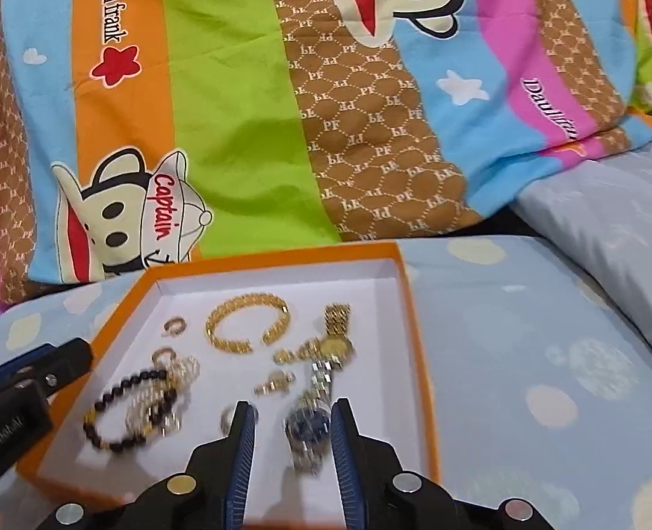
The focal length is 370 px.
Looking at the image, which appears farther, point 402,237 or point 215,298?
point 402,237

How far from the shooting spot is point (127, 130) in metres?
0.390

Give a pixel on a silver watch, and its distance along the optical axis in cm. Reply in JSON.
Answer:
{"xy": [310, 429], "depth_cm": 16.0}

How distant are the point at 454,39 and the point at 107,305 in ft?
1.719

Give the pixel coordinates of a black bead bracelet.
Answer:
[121, 417]

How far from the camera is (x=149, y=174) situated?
40.5cm

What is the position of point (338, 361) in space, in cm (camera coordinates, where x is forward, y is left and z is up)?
(20.7, -0.7, -5.4)

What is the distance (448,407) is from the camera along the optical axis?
0.176 metres

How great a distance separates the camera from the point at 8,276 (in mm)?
399

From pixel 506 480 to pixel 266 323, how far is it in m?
0.182

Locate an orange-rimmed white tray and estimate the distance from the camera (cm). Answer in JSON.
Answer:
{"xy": [419, 351], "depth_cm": 18.4}

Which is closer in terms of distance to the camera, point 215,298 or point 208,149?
point 215,298

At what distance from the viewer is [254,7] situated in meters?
0.401

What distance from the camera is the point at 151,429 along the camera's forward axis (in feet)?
0.568

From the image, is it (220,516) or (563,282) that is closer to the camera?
(220,516)

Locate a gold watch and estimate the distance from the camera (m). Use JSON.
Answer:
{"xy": [334, 332], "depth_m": 0.231}

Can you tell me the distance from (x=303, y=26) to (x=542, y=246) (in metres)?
0.361

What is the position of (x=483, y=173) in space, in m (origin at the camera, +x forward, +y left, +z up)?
(0.345, -0.158, 0.096)

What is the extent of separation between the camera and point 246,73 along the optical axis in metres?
0.397

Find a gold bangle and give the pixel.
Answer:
(246, 322)

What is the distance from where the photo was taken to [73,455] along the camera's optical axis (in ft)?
0.537

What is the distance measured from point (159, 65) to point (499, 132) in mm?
416
